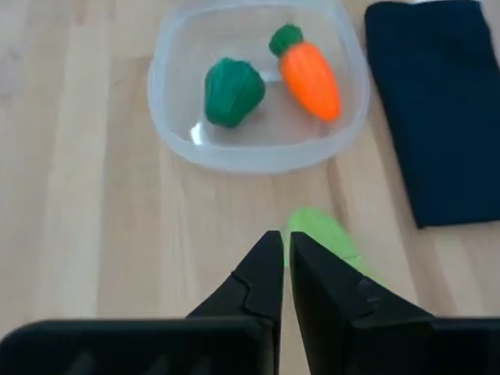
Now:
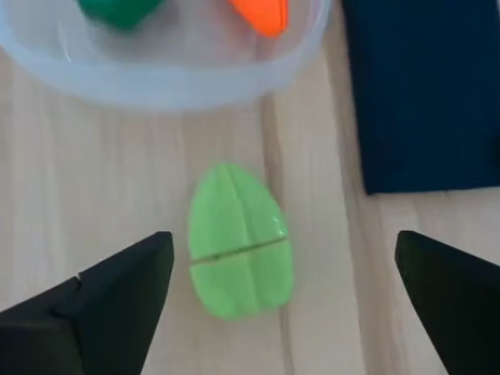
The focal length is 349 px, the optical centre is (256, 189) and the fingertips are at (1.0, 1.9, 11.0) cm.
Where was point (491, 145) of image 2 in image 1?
out of view
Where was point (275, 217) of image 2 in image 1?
[349, 241]
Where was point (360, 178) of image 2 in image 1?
[411, 216]
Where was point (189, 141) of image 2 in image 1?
[277, 193]
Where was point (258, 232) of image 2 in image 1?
[338, 251]
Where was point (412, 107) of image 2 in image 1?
[444, 159]
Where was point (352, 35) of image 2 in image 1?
[389, 113]
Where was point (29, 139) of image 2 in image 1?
[170, 195]
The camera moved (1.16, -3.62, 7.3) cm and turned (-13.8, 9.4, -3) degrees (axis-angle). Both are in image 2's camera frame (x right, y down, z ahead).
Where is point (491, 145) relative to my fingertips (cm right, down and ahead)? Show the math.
Same point in image 1: out of view, so can't triangulate
Depth by eye ≈ 22.1 cm
Right of the camera ≈ 15.1 cm
Down from the camera ≈ -2.8 cm
Offset = (right, down, depth) − fingertips = (15.1, -2.8, 22.1) − (1.0, 1.9, 11.0) = (14.1, -4.7, 11.1) cm
Between the fingers? no
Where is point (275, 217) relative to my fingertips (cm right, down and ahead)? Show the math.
Same point in image 1: (349, 241)
Lens distortion: small
With the camera's turn undone = (349, 241) rotated by (13.8, -9.4, 3) degrees = (288, 159)
Disparity in y = 159 − 217 = -58 px
Pixels from centre = 159 − 189 = -30 px
Depth = (focal length × move down − pixels from centre × move ahead) ÷ disparity = (349 × (-3.62) − (-30) × 7.3) ÷ (-58) = (-1263.38 − (-219)) ÷ (-58) = -1044.38 ÷ (-58) = 18.0 cm
Right of the camera = (x − centre x) × depth ÷ focal length = (275 − 256) × 18.0 ÷ 349 = 1.0 cm
Down from the camera = (y − centre y) × depth ÷ focal length = (217 − 189) × 18.0 ÷ 349 = 1.4 cm
Offset = (right, down, depth) − fingertips = (1.0, 1.4, 18.0) − (1.0, 1.9, 11.0) = (0.0, -0.5, 7.0) cm
Between the fingers? no
